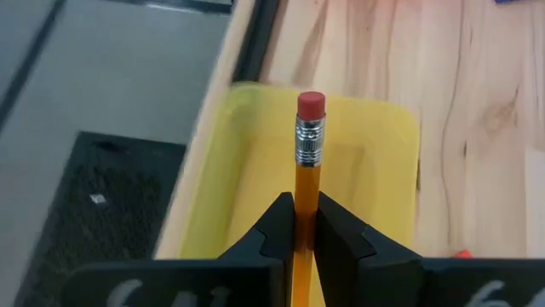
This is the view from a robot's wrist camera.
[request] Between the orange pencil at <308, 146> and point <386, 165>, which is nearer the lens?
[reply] It's the orange pencil at <308, 146>.
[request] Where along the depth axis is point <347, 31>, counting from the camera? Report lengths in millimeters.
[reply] Depth: 262 millimeters.
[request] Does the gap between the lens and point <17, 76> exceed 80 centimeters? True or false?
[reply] True
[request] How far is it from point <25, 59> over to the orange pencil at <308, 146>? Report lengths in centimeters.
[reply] Around 181.7 centimeters.
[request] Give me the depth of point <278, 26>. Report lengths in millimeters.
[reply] The depth is 271 millimeters.
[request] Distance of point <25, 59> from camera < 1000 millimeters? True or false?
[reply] False
